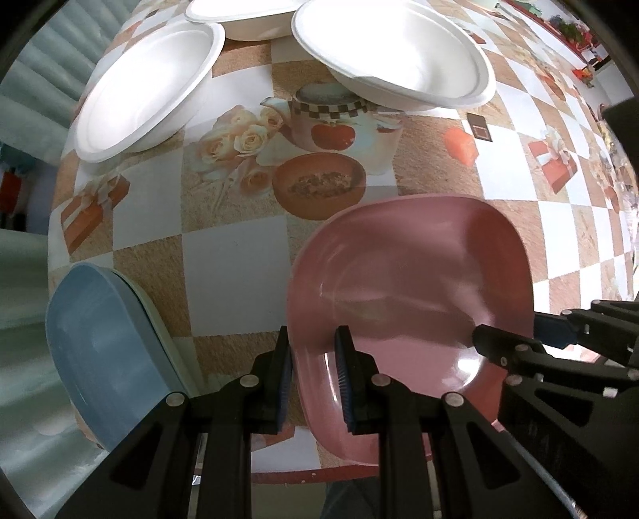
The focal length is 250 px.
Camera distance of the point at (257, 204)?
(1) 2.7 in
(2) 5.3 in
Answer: 2
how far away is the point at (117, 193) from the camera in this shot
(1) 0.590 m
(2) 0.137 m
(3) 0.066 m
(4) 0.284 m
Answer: 2
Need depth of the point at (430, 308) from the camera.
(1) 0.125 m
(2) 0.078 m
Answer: 1
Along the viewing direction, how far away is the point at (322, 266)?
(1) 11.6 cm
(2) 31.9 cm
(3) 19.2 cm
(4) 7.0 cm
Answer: 1
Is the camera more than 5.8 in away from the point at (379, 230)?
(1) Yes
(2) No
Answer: 2
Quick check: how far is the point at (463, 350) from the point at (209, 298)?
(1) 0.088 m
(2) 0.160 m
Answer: 2
